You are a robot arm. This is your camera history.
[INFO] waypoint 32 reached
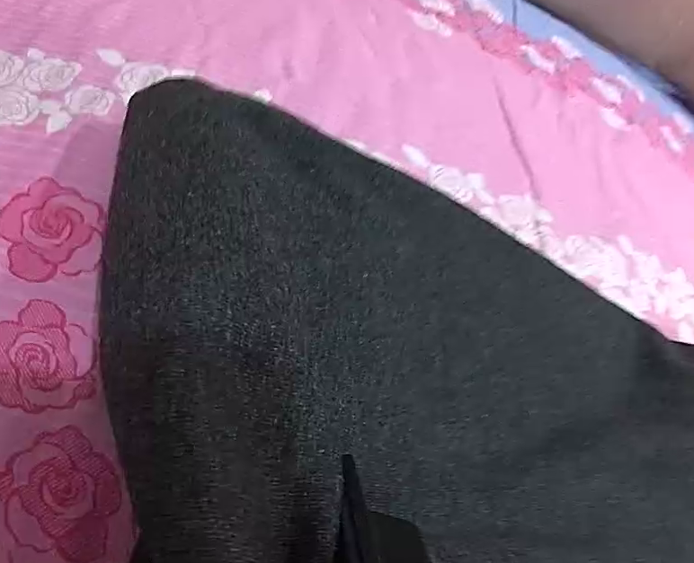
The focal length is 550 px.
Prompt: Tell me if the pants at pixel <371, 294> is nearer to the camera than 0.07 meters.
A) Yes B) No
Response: B

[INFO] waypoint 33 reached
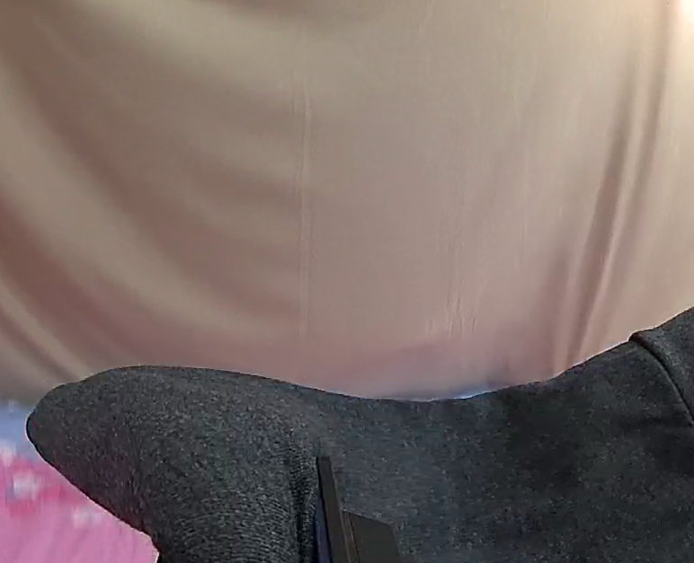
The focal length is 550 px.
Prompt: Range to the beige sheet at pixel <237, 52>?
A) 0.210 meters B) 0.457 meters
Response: B

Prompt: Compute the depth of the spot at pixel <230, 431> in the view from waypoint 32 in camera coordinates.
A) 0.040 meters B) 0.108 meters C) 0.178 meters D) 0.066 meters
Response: B

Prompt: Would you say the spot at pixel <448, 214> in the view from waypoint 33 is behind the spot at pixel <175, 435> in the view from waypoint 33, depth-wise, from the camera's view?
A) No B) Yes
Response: B

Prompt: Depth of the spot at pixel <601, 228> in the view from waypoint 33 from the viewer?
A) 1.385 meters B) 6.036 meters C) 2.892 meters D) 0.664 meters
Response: D

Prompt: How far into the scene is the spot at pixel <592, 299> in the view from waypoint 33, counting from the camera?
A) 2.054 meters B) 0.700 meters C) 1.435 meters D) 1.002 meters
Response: B

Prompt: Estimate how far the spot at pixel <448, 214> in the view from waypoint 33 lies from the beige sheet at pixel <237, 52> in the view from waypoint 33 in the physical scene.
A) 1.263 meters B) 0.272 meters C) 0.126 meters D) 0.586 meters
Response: B

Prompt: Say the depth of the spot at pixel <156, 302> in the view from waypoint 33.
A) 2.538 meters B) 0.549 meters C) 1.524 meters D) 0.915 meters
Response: B

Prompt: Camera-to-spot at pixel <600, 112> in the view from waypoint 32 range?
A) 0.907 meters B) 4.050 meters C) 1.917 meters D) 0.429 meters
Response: D

